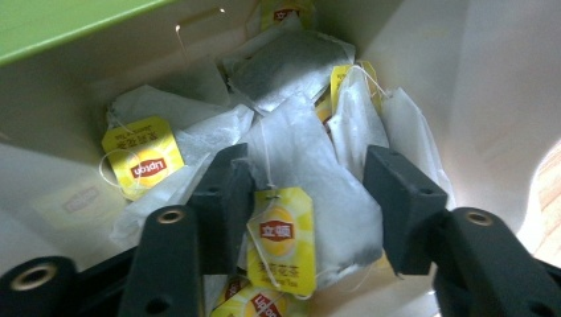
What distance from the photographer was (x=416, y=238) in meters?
0.07

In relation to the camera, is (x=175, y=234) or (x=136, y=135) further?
(x=136, y=135)

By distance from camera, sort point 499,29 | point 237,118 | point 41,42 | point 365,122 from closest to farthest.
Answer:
point 41,42 < point 499,29 < point 365,122 < point 237,118

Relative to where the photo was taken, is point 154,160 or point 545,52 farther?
point 154,160

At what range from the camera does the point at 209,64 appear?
147 mm

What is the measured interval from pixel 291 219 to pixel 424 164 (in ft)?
0.19

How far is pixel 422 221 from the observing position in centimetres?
7.2

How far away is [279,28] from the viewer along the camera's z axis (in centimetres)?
15.1

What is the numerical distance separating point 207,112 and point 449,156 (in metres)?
0.10

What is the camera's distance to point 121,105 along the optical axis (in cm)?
12.5

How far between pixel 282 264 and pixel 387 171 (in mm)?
45

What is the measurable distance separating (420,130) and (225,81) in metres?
0.09

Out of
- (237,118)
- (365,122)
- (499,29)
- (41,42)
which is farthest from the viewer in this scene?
(237,118)

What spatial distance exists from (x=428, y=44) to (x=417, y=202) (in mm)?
64

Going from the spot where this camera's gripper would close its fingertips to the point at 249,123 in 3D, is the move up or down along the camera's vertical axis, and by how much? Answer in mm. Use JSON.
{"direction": "up", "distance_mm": 23}

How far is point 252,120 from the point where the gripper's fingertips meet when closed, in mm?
39

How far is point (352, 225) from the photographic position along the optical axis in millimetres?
82

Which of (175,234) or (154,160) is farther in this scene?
(154,160)

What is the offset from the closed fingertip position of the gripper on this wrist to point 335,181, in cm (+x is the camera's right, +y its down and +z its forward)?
(0.7, -0.1, -2.8)

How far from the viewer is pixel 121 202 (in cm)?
12.1

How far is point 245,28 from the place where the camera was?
0.15 meters

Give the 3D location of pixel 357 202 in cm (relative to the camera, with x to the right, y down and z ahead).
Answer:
(2.2, 1.3, 8.3)

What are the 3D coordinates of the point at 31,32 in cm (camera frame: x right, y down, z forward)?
(-4.7, -2.4, 5.3)

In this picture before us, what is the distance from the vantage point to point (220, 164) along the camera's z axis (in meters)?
0.09

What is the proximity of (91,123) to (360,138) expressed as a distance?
0.355 feet

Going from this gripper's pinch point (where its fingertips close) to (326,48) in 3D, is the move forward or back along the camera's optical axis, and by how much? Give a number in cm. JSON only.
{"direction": "forward", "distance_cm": 2.3}

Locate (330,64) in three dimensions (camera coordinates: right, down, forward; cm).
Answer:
(2.2, -4.3, 13.0)
